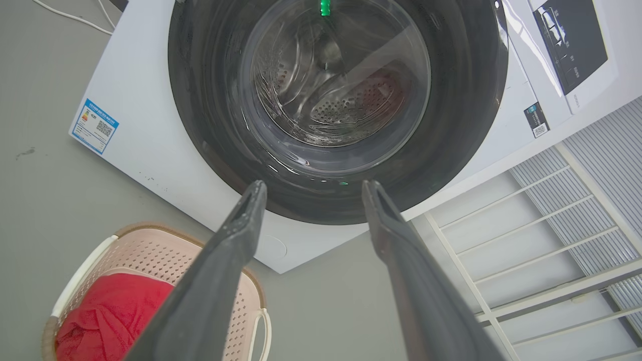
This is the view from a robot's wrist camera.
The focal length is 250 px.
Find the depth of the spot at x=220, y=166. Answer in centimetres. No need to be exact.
45
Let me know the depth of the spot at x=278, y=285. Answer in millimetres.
715
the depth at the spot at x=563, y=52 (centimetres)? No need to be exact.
37
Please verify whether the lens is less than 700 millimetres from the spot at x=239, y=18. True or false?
true
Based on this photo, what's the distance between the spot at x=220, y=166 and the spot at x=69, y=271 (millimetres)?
308
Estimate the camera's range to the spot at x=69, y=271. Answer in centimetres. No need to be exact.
40
